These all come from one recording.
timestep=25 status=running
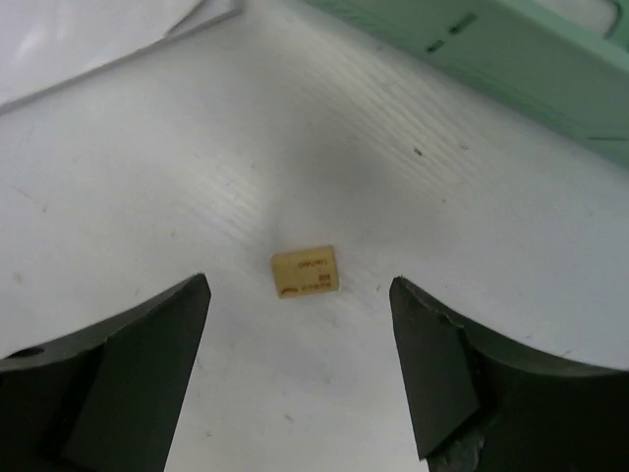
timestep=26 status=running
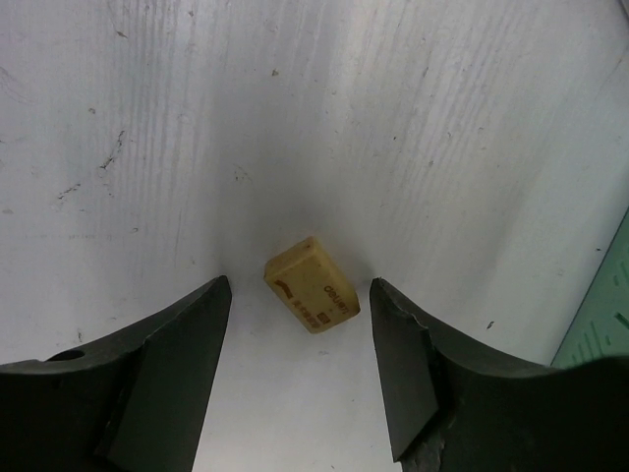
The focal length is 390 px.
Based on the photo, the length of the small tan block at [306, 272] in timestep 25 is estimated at 3.3 centimetres.
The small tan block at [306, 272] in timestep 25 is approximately 2.3 centimetres in width.
